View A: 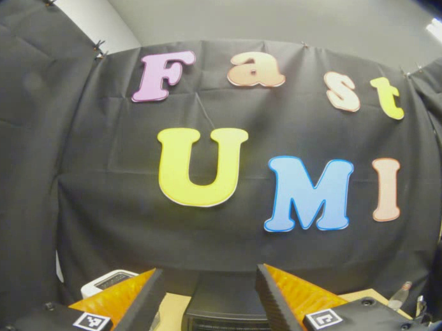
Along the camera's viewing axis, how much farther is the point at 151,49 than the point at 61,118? 13.8cm
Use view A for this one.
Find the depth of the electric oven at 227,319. 32.5cm
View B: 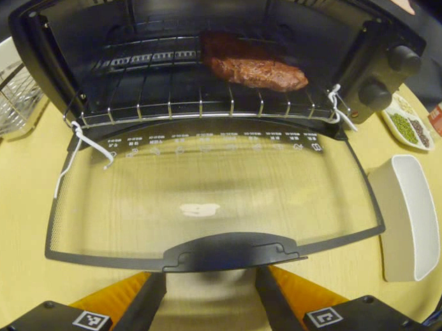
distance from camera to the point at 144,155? 19.8cm
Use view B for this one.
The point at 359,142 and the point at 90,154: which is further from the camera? the point at 359,142
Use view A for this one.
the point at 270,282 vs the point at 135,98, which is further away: the point at 135,98
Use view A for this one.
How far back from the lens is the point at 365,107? 71.2cm
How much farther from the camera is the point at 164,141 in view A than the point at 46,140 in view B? 55.6cm
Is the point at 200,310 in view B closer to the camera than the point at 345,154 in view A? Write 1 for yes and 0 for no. 1
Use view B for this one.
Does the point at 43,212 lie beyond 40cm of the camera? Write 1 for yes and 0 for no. 0
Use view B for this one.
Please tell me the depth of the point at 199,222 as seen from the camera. 16.9cm
